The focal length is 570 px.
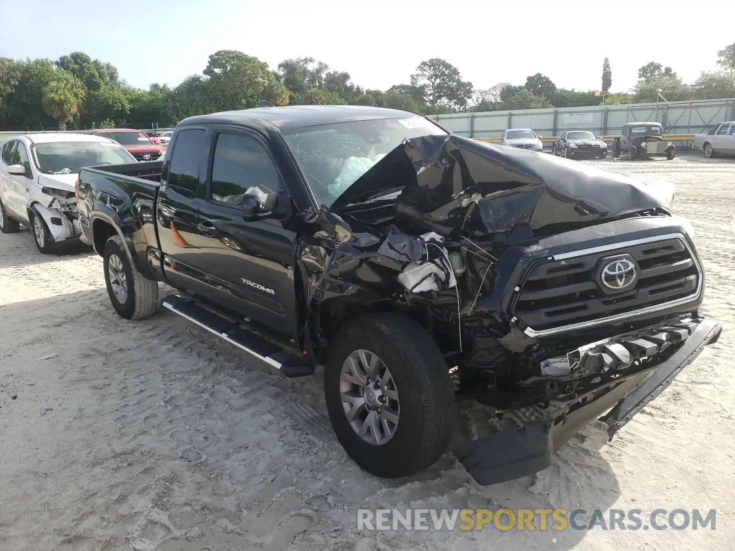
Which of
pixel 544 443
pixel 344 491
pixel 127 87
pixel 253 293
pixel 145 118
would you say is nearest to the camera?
pixel 544 443

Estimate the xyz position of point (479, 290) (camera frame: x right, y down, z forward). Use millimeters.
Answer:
(538, 74, 2740)

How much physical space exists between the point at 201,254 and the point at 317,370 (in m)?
1.34

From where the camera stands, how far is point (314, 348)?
3594mm

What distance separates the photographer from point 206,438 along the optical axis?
149 inches

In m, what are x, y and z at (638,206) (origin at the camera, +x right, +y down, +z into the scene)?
(1.47, -0.38, 3.11)

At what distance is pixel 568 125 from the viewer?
35.5 m

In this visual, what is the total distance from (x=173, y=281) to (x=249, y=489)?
255 centimetres

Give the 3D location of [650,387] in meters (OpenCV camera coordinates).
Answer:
(1.49, 0.59, 3.01)

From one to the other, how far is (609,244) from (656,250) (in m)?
0.30

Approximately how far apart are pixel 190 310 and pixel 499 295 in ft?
10.2

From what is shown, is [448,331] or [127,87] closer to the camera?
[448,331]

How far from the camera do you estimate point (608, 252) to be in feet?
9.23

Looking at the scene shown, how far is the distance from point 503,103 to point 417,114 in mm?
74734

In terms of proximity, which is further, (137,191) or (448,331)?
(137,191)

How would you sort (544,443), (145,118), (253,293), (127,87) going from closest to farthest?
1. (544,443)
2. (253,293)
3. (145,118)
4. (127,87)

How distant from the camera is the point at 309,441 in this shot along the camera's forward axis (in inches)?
144

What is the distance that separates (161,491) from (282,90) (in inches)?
2315

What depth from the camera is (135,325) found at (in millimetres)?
6020

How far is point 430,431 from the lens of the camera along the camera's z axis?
282 cm

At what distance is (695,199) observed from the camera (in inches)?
506

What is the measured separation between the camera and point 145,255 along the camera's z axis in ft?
18.0

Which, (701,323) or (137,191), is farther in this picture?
(137,191)
